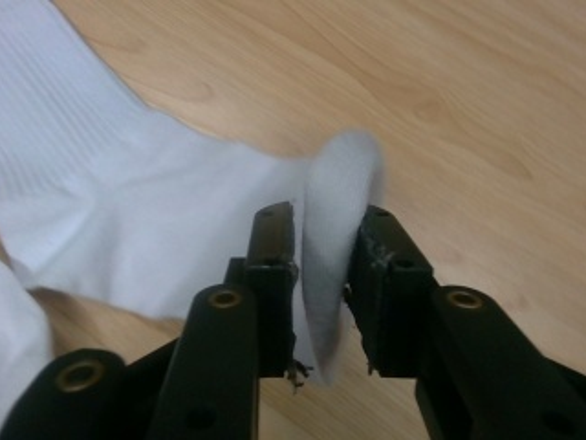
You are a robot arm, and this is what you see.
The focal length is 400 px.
Estimate depth: the spot at <273, 255>. Spell it out.
Eight centimetres
What distance separates the spot at <132, 286> from the camera? Spell it out.
Sixteen centimetres
In terms of depth, which comes first from the camera: the spot at <246, 305> or the spot at <310, 54>?
The spot at <246, 305>
how far away is the spot at <310, 54> from the spot at <273, 255>
Spell it out.
Fifteen centimetres
please estimate depth for the spot at <160, 44>
Spell it out.
Nineteen centimetres
Say the depth of the spot at <414, 294>. Spell it out.
Eight centimetres
Depth to the spot at <28, 46>, please. Spell it out.
Eighteen centimetres
